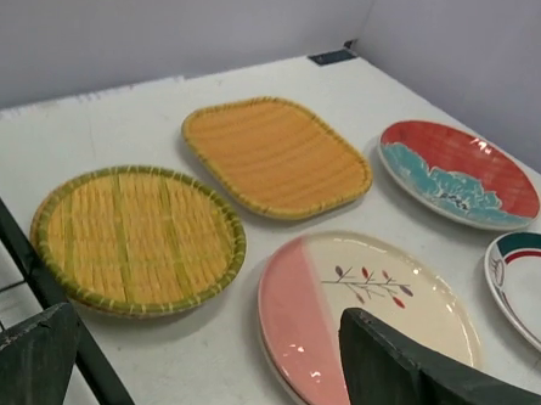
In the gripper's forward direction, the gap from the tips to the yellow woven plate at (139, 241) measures 20 centimeters.
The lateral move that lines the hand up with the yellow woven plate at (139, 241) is 7 centimeters to the left.
